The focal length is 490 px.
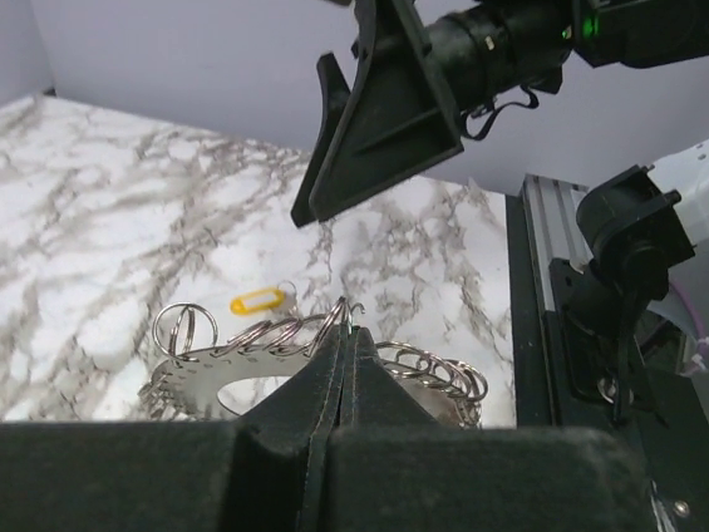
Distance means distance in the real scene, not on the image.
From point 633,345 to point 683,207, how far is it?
146mm

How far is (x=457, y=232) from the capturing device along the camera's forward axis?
1.918 ft

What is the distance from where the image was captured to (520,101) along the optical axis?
2.129 ft

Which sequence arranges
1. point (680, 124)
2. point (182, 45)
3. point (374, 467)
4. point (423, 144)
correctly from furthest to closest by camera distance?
point (182, 45)
point (680, 124)
point (423, 144)
point (374, 467)

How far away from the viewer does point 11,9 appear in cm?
69.0

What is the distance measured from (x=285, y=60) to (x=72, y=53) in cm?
33.8

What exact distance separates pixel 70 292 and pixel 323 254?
0.233 m

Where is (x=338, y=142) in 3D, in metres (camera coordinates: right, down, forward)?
(-0.008, -0.061, 0.244)

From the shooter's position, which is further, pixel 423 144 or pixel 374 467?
pixel 423 144

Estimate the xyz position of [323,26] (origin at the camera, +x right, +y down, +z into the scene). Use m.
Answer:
(-0.041, -0.312, 0.647)

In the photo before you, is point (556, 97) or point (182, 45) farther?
point (182, 45)

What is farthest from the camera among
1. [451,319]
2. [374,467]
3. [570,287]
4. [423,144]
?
[570,287]

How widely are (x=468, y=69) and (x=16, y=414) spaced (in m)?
0.367

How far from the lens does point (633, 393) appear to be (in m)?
0.401

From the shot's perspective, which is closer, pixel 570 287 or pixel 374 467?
pixel 374 467

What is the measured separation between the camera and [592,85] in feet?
2.058

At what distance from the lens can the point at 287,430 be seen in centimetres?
7.4

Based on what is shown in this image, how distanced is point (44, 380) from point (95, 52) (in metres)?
0.576

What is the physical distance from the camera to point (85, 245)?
0.483 metres

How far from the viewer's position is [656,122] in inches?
25.03

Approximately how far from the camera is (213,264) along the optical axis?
1.586 ft

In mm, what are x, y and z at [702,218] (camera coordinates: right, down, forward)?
(263, -36, 360)

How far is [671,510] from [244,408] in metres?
0.310
